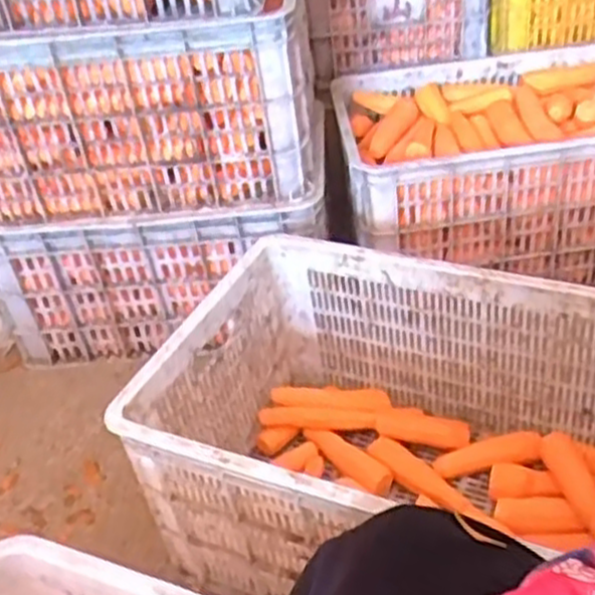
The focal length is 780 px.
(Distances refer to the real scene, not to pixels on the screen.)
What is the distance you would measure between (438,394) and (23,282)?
632 millimetres

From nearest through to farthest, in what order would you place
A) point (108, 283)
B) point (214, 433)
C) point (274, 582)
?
point (274, 582) → point (214, 433) → point (108, 283)

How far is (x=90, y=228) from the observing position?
111.6cm

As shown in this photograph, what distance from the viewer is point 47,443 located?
1.174m

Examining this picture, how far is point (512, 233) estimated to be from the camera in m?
1.197

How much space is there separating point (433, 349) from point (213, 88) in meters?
0.437

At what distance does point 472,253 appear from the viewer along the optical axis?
120.9 cm

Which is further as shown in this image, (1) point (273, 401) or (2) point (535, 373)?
(1) point (273, 401)

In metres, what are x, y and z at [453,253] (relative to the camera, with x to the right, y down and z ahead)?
(0.242, -0.068, 1.194)

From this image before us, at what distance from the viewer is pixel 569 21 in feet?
4.473

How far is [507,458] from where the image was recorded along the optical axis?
99.3 centimetres

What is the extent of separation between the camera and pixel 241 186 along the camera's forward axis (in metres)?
1.080

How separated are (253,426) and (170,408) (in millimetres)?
197

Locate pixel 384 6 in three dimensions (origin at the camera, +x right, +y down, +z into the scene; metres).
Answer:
(0.148, -0.496, 1.298)

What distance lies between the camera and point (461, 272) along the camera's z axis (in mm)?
918

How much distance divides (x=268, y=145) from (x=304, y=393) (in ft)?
1.126

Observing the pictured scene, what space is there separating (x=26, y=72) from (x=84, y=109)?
3.12 inches

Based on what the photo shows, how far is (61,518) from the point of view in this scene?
1079mm

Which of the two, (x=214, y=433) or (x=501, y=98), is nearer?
(x=214, y=433)

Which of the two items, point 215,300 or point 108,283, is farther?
point 108,283

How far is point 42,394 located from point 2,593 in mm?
539

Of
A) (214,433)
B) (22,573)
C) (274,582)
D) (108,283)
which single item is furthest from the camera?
(108,283)

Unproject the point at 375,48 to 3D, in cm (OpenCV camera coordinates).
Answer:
(13.7, -43.9, 134.8)
